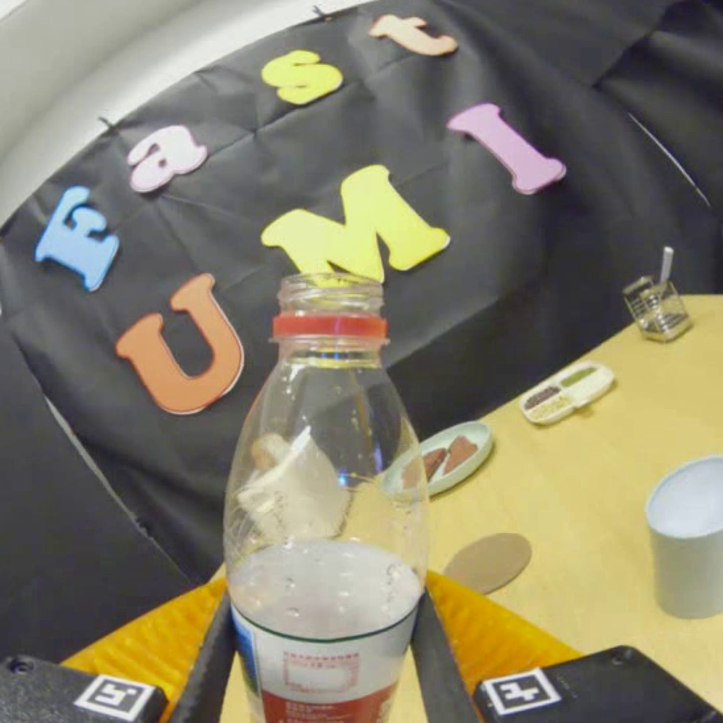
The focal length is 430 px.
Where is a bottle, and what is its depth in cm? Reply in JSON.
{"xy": [326, 516], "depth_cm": 9.8}
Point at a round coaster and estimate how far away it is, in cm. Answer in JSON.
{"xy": [491, 562], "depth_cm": 41.2}
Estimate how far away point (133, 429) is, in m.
1.041
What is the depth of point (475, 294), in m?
0.847
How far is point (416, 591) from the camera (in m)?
0.106
